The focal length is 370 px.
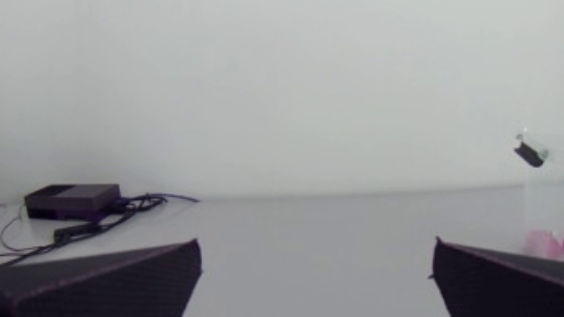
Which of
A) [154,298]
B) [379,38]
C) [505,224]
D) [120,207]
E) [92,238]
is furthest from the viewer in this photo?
[120,207]

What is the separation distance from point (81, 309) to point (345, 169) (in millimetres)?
753

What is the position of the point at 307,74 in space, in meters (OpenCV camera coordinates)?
(0.052, -0.174, 0.760)

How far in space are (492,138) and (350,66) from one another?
35.8cm

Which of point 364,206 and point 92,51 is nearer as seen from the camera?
point 364,206

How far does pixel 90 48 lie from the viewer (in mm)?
815

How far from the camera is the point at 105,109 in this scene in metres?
0.841

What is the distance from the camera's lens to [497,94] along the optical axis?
2.324 ft

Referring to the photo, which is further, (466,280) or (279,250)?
(279,250)

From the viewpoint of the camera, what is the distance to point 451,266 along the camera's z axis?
0.090m

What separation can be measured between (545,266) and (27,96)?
3.759ft

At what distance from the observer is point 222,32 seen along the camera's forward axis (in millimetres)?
766

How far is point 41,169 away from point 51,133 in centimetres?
11.8

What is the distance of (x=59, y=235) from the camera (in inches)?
25.10

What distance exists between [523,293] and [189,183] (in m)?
0.832

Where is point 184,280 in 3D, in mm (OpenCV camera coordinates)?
(-27, 33, 96)

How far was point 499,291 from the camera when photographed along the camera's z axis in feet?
0.219

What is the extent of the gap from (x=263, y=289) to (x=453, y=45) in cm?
61.5

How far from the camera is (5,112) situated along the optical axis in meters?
0.895

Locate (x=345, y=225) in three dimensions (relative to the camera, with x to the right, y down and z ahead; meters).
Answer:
(0.110, 0.118, 0.638)

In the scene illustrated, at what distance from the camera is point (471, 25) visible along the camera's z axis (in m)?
0.687

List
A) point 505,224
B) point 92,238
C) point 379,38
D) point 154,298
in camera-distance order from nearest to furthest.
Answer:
point 154,298, point 505,224, point 92,238, point 379,38

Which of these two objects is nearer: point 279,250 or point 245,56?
point 279,250
